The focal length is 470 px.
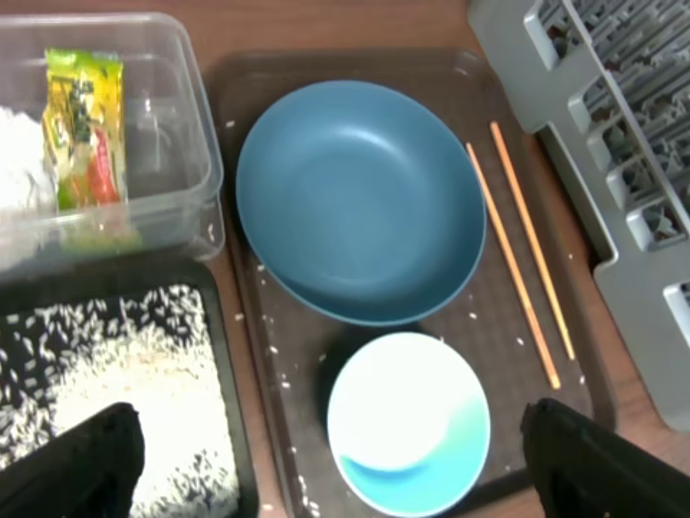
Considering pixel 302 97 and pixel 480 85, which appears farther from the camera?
pixel 480 85

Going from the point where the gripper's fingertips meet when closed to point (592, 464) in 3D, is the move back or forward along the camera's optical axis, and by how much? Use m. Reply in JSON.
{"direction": "back", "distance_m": 0.021}

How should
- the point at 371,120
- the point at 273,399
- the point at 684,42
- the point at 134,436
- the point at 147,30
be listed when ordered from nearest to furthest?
the point at 134,436
the point at 147,30
the point at 273,399
the point at 371,120
the point at 684,42

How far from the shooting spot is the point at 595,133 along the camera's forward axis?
426mm

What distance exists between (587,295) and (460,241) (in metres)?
0.164

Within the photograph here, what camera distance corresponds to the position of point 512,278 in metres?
0.430

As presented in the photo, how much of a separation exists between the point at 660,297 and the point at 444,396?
219 mm

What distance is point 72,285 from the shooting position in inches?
12.50

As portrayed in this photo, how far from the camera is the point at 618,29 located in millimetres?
545

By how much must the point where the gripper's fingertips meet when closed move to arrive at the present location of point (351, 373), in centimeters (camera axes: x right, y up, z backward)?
(0.8, -4.8, -23.9)

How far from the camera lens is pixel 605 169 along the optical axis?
426mm

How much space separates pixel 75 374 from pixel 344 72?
33.8 centimetres

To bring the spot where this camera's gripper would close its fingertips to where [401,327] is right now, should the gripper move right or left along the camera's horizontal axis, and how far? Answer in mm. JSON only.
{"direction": "right", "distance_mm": 50}

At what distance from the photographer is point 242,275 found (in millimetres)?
357

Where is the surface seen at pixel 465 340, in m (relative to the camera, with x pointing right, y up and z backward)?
(0.102, -0.069, -0.400)

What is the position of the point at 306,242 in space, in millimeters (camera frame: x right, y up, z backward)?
(-31, 13, -378)

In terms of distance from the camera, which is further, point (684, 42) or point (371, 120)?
point (684, 42)

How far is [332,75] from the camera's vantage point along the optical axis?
1.424ft

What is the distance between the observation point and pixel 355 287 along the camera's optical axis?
379 millimetres

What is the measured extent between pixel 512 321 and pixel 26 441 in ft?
1.243

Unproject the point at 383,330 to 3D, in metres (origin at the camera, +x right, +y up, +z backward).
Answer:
(0.030, -0.058, -0.380)

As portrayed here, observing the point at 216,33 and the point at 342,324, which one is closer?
the point at 342,324

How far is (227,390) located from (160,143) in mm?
197

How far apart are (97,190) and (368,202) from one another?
0.211 m

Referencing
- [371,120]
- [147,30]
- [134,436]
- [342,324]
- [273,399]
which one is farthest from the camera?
[371,120]

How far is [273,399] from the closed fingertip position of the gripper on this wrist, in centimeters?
25.8

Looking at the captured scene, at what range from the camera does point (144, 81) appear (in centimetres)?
33.2
